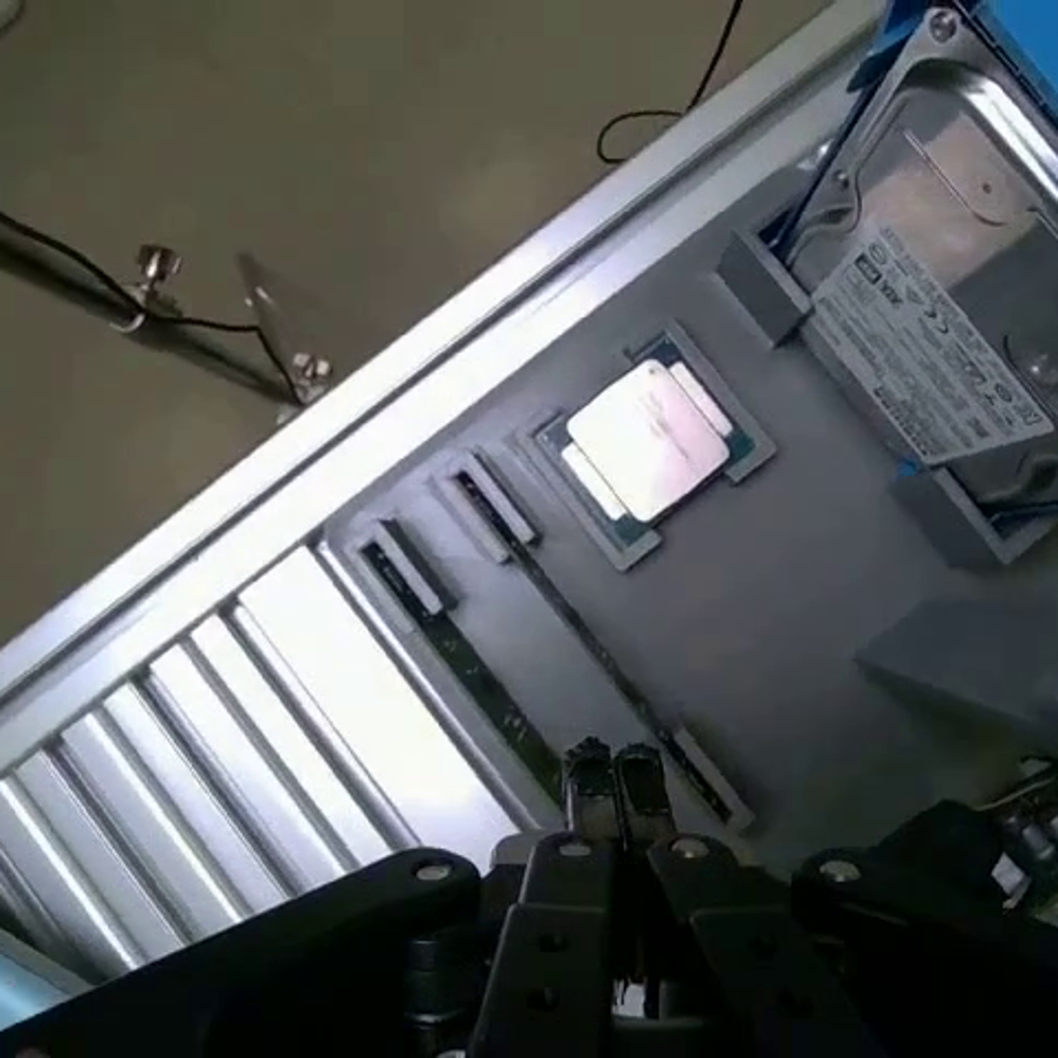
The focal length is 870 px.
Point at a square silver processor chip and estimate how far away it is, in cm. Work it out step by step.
Location: (653, 441)
Endpoints: (587, 488), (707, 395)
Size in the image = sqrt((707 - 587)**2 + (488 - 395)**2) = 152 px
Actual size ~ 4.9 cm
Depth = focal length * actual size / size in the image = 870 * 4.9 / 152 = 28.0 cm
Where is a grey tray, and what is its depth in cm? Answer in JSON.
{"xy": [810, 598], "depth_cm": 28.5}
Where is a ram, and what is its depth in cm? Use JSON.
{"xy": [587, 644], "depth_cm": 28.7}
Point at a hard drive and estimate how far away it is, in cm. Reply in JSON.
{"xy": [1008, 289], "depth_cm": 17.2}
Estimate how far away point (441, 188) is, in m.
1.183
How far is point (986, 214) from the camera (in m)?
0.163
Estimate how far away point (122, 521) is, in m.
1.171
